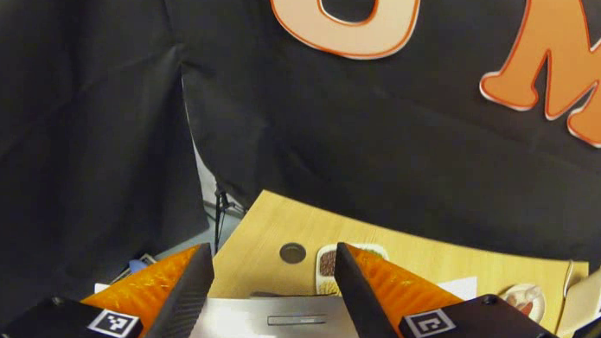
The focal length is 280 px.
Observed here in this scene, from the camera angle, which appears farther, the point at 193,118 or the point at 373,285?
the point at 193,118

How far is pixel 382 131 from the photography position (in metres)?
0.56

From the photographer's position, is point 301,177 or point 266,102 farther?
point 301,177

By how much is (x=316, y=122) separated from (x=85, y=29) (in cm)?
57.2

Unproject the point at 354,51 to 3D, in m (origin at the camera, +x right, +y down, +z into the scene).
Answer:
(0.106, -0.243, 0.463)

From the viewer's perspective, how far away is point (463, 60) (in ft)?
1.23

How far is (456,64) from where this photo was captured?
1.268 ft

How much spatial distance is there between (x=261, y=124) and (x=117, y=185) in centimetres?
45.4

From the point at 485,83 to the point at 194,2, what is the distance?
26.06 inches

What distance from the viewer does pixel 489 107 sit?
40.5cm

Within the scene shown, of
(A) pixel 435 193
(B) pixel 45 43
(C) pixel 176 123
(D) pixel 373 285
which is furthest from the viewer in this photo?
(C) pixel 176 123

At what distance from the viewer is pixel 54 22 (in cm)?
28.5

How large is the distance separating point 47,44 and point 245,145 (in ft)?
2.04

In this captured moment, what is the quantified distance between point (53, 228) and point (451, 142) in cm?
91.8

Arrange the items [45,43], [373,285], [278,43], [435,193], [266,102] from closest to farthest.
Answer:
[373,285], [45,43], [278,43], [435,193], [266,102]

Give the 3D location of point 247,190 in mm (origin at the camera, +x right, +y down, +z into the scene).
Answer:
(-188, 91, 980)

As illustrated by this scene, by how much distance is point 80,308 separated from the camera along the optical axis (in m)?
0.06

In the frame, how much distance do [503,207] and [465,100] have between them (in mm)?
324

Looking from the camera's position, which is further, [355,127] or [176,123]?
[176,123]

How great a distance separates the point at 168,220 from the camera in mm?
986

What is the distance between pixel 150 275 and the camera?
10.7 cm

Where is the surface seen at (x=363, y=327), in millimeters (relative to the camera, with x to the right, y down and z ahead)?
(29, 79, 101)

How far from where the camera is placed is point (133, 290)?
9.2cm
